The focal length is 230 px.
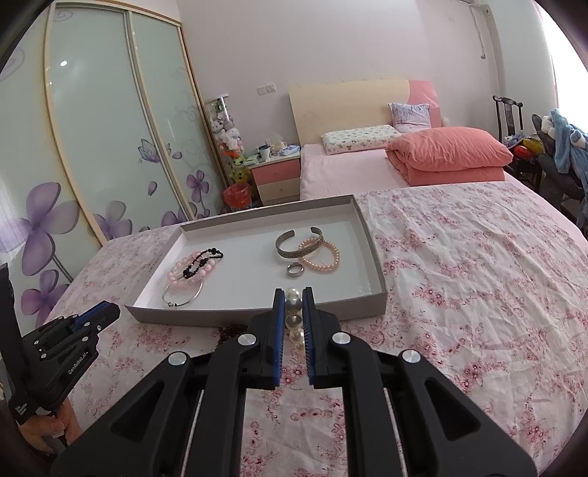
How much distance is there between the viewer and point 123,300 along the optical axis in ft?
0.985

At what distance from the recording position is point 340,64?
1620mm

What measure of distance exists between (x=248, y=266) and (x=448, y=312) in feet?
0.833

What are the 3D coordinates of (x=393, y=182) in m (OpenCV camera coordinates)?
(0.532, -0.297, 1.103)

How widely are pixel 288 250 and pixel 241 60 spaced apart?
7.290ft

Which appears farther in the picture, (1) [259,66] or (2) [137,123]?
(1) [259,66]

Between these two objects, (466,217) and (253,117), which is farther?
(253,117)

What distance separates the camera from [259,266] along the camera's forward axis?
0.301 meters

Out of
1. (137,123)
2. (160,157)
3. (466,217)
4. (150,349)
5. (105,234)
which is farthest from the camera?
(160,157)

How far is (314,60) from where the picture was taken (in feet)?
5.315

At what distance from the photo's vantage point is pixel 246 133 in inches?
81.63

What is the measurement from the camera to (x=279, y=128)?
2030mm

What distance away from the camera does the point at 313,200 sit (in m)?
0.357

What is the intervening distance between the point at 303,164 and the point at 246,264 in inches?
58.30

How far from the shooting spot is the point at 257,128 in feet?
6.685

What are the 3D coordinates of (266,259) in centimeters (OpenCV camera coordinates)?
(-3.6, 2.9, 30.9)

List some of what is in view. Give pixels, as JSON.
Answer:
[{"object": "peach bead bracelet", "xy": [319, 254]}, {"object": "ring", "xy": [295, 270]}]

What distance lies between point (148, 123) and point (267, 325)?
171.7cm
